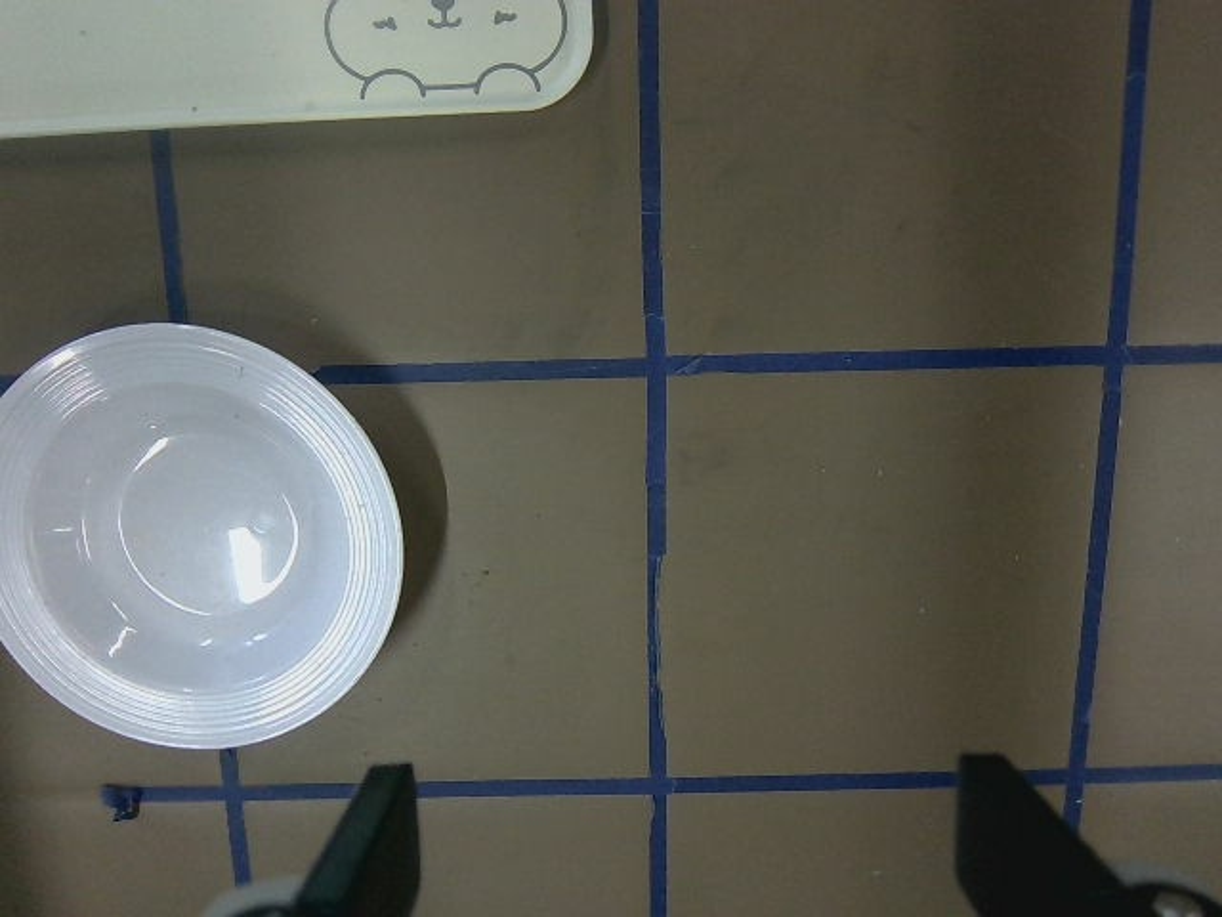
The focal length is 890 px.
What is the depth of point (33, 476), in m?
0.449
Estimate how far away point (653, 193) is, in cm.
44.5
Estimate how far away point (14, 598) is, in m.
0.459
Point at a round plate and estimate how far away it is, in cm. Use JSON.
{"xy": [189, 558], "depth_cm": 47.9}
